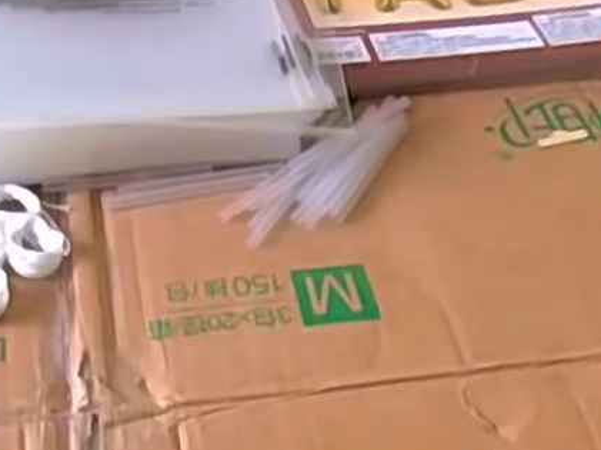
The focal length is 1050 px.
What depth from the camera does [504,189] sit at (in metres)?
0.518

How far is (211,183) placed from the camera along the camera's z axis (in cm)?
50.4

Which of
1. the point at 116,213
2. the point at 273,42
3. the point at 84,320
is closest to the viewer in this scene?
the point at 84,320

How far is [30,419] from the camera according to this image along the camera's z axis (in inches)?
15.83

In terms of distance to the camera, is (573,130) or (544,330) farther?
(573,130)

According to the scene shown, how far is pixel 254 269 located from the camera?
1.529 ft

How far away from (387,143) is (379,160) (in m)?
0.013

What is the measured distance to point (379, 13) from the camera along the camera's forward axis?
589mm

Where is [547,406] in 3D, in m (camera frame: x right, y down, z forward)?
(0.097, 0.072, 0.423)

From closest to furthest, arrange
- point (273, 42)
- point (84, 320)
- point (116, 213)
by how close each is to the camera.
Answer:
point (84, 320), point (116, 213), point (273, 42)

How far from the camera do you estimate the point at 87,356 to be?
427mm

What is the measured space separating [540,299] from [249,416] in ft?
0.464

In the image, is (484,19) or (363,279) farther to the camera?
(484,19)

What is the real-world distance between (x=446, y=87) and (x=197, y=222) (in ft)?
0.542

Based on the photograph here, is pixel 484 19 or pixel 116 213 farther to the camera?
pixel 484 19

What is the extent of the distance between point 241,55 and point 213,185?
0.256 feet

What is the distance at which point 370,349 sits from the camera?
43.7 cm

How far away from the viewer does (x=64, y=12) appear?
561 millimetres

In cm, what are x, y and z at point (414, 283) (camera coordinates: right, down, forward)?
(5.0, 2.6, 46.5)

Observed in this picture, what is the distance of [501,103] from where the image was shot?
0.569m

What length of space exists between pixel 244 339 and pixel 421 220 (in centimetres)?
11.1

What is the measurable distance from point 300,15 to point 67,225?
180 mm

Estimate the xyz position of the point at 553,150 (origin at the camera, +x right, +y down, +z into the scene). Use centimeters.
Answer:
(12.7, -3.7, 54.2)
